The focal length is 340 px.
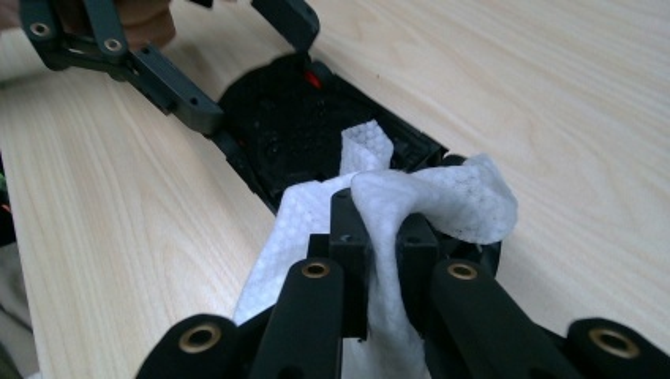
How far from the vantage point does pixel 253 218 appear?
0.17m

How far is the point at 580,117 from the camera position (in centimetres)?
17.3

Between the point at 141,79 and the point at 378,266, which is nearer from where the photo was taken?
the point at 378,266

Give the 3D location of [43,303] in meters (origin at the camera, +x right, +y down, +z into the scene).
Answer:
(-0.140, 0.055, 0.165)

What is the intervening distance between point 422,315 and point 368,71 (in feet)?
0.57

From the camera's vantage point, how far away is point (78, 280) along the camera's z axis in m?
0.17

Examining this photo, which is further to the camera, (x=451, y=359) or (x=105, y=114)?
(x=105, y=114)

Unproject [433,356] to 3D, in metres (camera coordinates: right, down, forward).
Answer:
(0.020, 0.033, 0.068)

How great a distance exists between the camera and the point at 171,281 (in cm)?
16.1

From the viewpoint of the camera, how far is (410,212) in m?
0.08

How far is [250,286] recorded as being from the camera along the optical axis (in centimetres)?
8.7

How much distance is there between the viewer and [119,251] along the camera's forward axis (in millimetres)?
174

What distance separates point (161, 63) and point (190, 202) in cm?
7.3

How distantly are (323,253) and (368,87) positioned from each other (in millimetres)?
150

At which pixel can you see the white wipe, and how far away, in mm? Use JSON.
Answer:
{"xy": [443, 196], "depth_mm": 86}

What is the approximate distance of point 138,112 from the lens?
0.23 m

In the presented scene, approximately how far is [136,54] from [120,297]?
11.0 cm

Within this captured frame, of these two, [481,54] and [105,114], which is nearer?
[481,54]
